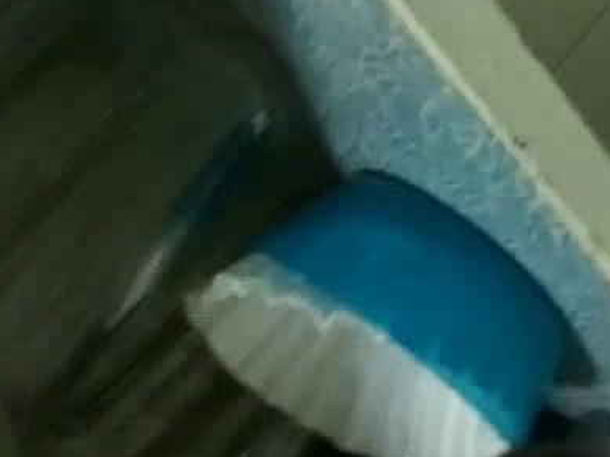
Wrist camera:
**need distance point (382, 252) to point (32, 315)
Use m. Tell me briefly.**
roughly 0.166 m

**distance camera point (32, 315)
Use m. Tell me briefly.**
The depth is 0.500 m.

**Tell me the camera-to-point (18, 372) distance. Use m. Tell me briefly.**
Estimated at 0.516 m.

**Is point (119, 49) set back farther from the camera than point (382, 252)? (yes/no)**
Yes.

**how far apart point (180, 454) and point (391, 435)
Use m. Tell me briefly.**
About 0.130 m, straight-line.

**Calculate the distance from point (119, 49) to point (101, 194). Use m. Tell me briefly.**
Straight line: 0.057 m.

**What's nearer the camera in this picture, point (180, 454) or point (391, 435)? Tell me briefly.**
That's point (391, 435).

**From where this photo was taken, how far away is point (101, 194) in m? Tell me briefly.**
Its depth is about 0.484 m.

